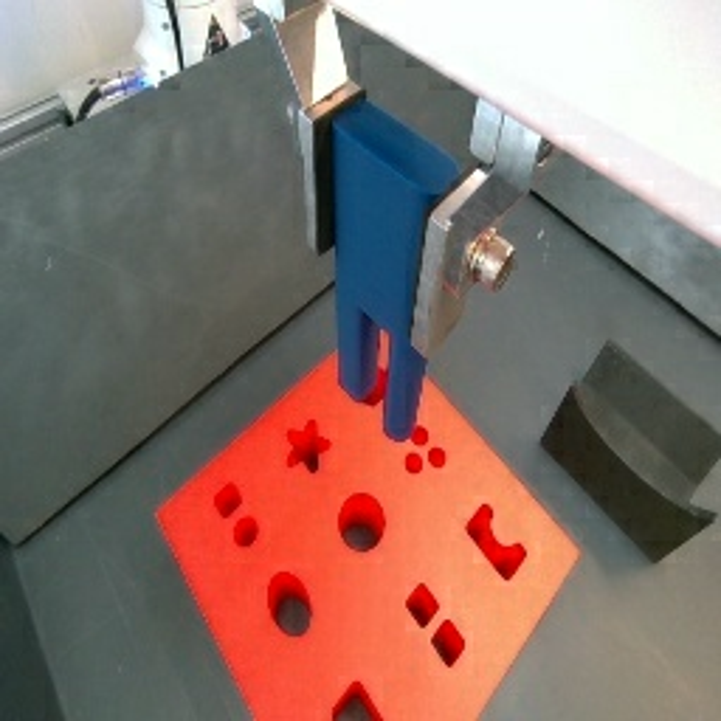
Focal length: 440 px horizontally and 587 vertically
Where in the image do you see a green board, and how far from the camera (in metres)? not in the image
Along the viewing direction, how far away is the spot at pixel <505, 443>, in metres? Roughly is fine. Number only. 0.42
